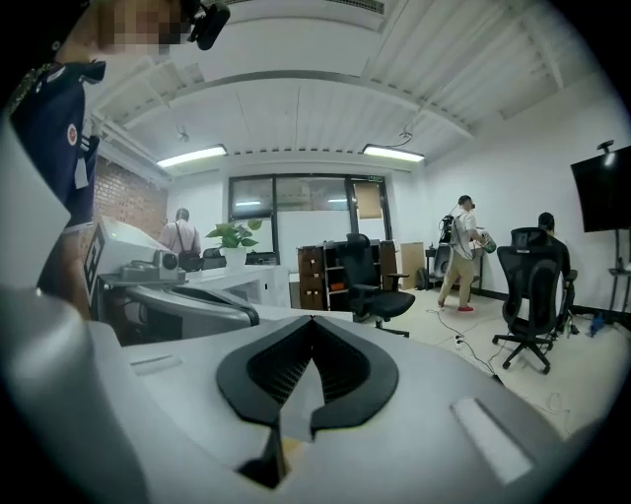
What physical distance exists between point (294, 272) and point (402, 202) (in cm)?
272.1

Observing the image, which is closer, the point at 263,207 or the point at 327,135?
the point at 327,135

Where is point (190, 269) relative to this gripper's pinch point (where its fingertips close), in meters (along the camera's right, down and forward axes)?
(-1.391, 0.193, 1.280)

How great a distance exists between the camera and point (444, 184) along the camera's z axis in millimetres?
2264

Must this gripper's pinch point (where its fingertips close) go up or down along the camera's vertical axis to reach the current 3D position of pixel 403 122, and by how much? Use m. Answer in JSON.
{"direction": "up", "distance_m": 1.988}

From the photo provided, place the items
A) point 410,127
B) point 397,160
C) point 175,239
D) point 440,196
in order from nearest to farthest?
point 175,239
point 410,127
point 440,196
point 397,160

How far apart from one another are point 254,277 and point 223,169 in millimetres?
2972

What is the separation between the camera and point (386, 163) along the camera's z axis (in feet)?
9.014

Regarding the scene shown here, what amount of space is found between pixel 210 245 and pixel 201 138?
183.4 cm

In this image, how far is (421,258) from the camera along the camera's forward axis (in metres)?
2.770

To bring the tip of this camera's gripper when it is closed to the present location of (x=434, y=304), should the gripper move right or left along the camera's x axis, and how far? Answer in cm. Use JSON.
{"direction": "right", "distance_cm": 184.8}

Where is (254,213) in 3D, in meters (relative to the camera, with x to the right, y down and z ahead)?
(-1.191, -0.684, 2.801)

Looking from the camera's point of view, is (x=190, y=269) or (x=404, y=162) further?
(x=404, y=162)

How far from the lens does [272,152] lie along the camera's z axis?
246.3 cm

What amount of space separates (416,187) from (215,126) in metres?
3.956

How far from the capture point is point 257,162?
2.432 m

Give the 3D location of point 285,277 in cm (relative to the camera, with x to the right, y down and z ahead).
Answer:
(-12.3, 12.3, 60.6)

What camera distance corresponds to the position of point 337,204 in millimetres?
3025

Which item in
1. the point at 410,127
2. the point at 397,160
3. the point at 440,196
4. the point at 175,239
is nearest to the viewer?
the point at 175,239

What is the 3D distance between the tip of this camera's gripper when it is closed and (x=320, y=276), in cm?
164.2

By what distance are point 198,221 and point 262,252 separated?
1365mm

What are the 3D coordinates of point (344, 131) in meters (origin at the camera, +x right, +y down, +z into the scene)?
(0.479, -1.882, 2.029)

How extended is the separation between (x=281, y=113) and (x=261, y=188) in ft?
4.958

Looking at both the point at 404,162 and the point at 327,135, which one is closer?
the point at 327,135

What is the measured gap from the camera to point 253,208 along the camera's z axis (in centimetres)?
280.1

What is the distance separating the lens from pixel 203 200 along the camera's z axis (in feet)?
7.780

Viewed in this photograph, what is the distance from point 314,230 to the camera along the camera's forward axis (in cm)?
295.3
